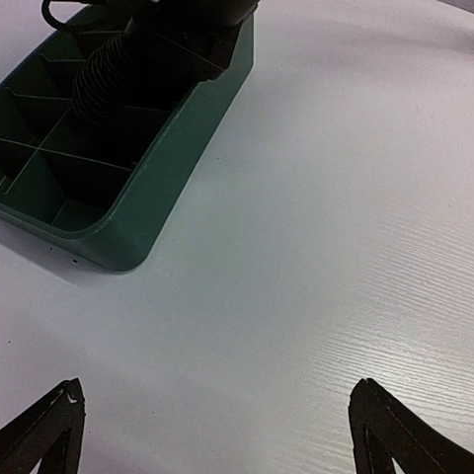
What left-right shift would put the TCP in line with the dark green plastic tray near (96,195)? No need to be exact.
Left 4 inches
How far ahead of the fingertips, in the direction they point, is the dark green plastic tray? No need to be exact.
8 inches
